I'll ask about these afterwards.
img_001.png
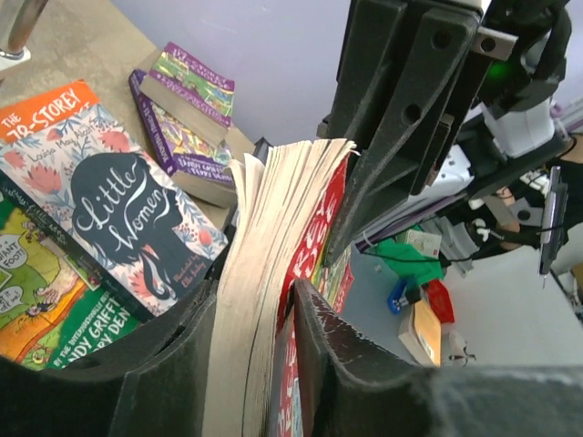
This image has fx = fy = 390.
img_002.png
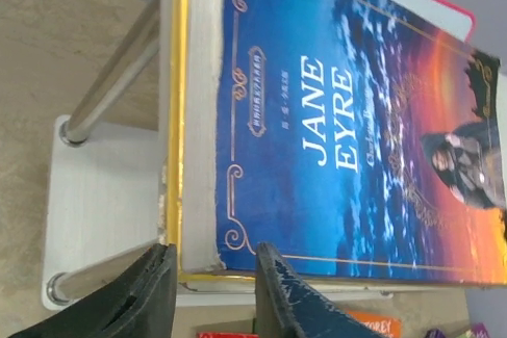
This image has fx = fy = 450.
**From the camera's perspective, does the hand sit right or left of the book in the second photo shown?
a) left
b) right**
a

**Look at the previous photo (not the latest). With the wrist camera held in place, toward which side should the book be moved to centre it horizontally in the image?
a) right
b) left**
a

